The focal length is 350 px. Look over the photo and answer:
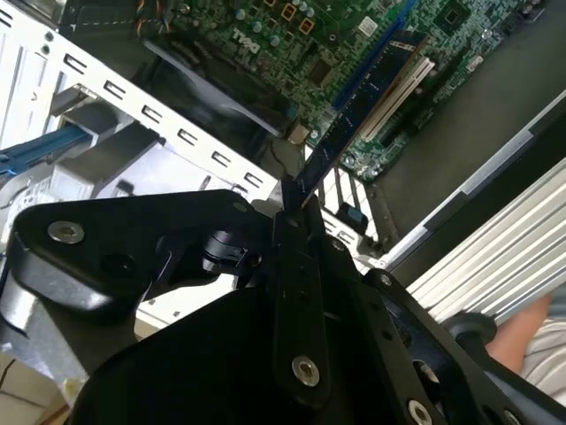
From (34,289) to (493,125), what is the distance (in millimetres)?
284

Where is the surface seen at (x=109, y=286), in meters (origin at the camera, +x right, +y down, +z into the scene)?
(-0.032, 0.014, 0.065)

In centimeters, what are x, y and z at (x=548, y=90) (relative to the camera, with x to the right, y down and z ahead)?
(17.1, -7.8, 22.2)

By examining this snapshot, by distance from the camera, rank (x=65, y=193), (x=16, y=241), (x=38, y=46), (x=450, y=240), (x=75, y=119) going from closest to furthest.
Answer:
(x=16, y=241), (x=38, y=46), (x=450, y=240), (x=65, y=193), (x=75, y=119)

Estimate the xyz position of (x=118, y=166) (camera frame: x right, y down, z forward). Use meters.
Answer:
(-0.136, -0.037, 0.289)

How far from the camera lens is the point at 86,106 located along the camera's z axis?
0.351 m

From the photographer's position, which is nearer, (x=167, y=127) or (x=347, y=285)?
(x=347, y=285)

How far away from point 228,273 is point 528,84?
0.255 m

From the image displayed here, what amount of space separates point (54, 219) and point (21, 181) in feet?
0.863

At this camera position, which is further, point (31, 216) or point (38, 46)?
point (38, 46)

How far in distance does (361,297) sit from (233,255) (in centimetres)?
4.1

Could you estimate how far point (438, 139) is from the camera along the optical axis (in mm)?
307

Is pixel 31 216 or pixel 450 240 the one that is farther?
pixel 450 240

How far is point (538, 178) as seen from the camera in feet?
0.637

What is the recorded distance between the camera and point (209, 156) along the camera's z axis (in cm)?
20.0

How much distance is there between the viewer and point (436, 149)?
0.988ft

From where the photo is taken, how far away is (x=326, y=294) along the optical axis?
0.102 meters

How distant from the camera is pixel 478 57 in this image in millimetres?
302

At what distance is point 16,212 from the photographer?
297 millimetres

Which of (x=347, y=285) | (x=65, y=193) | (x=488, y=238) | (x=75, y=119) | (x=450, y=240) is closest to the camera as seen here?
(x=347, y=285)

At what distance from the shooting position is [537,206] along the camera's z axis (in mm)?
385

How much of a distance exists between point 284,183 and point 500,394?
10.2cm

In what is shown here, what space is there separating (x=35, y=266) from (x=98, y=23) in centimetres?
20.8
